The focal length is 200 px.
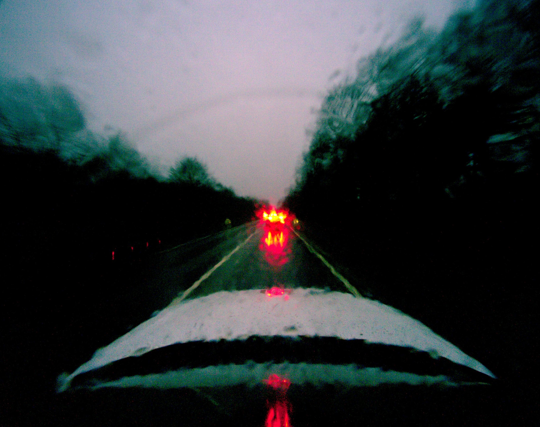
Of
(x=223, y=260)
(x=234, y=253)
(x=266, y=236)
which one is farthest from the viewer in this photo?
(x=266, y=236)

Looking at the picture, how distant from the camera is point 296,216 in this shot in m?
24.2

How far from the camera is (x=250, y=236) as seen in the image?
13.5m

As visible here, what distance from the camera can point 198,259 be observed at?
6.41 meters

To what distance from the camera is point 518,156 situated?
28.2 feet

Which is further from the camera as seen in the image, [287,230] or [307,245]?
[287,230]

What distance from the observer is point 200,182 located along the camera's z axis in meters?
33.9

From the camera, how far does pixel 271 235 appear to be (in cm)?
2116

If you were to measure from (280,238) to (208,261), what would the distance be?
15.2 m

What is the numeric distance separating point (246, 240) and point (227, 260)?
452cm

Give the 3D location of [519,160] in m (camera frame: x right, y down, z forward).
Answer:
(10.96, -2.30, 9.03)

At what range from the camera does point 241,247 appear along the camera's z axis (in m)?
9.31

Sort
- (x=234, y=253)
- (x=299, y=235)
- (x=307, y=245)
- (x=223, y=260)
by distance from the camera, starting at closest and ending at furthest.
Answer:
(x=223, y=260), (x=234, y=253), (x=307, y=245), (x=299, y=235)

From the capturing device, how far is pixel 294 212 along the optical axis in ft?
79.6

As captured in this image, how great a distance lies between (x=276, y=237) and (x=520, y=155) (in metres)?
17.0

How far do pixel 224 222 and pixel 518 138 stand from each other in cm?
2330

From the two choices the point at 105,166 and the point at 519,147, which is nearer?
the point at 519,147

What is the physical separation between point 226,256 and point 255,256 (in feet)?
3.37

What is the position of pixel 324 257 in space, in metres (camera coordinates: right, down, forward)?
(1.69, 1.50, 6.76)

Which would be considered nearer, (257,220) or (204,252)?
(204,252)

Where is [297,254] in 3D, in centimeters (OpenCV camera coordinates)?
(85, 150, 724)

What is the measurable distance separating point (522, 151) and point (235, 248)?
43.8 feet

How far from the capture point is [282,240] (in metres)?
21.3
